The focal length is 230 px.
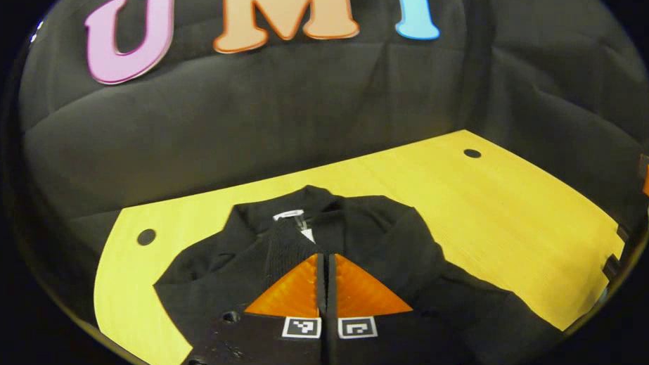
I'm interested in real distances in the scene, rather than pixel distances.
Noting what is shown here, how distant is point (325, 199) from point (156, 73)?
460 mm

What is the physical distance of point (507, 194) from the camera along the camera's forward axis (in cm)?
36.8

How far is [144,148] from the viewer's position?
0.390 m

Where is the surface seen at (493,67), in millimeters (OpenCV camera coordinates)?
(538, -392, 459)

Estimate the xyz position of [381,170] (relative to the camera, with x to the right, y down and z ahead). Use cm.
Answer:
(13.4, -3.0, 51.1)

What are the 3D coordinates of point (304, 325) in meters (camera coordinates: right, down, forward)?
(-0.008, 0.063, 0.070)

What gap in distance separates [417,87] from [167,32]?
652 millimetres

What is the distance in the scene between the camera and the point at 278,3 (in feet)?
1.020

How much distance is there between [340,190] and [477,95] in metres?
0.559

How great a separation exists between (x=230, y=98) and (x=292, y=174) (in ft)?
0.800

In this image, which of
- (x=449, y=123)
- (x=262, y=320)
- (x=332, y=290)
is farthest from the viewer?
(x=449, y=123)

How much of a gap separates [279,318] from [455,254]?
1.001 ft

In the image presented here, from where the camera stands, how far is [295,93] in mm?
445

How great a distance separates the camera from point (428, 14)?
39.3 centimetres

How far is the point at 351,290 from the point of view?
0.100 metres

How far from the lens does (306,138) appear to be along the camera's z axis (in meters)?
0.522

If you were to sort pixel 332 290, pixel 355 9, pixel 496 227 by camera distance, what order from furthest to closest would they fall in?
1. pixel 355 9
2. pixel 496 227
3. pixel 332 290

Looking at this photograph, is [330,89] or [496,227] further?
[330,89]

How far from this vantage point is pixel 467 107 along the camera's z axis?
56.9 centimetres

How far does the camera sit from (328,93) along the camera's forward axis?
47.1 cm

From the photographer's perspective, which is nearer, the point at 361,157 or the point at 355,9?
the point at 355,9

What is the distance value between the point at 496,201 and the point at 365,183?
291 millimetres

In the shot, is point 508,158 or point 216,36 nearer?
point 216,36
